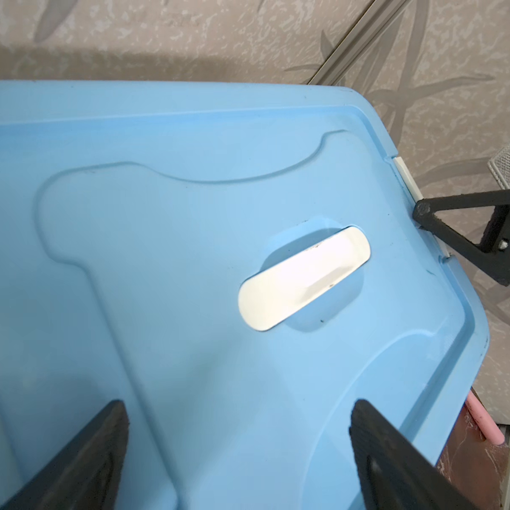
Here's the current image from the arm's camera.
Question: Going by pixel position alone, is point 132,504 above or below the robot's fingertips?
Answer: In the camera image, point 132,504 is below the robot's fingertips.

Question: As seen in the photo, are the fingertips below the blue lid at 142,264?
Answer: Yep.

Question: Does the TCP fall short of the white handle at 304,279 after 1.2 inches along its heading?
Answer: Yep

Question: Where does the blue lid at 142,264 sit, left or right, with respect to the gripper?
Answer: The blue lid at 142,264? left.

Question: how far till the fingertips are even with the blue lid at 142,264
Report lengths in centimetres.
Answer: 4.2 centimetres forward.

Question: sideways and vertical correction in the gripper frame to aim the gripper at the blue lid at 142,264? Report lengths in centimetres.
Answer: The gripper should go 3.8 centimetres to the left and 3.1 centimetres up.

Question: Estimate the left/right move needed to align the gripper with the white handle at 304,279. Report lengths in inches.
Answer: Just about 1.5 inches to the right.

